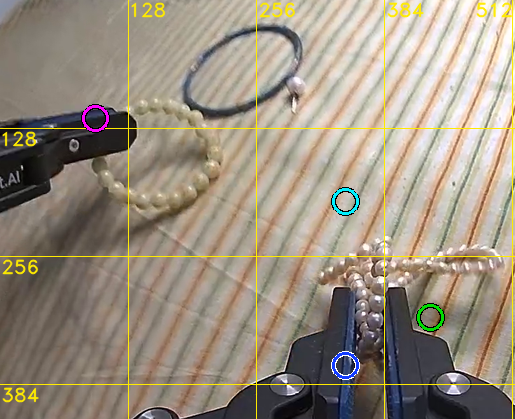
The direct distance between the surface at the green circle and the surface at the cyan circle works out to 5.7 cm.
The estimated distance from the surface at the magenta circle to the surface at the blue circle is 15.1 cm.
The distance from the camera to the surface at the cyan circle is 16.5 cm.
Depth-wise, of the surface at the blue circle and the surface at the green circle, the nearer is the surface at the blue circle.
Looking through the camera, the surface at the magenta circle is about 18.2 cm away.
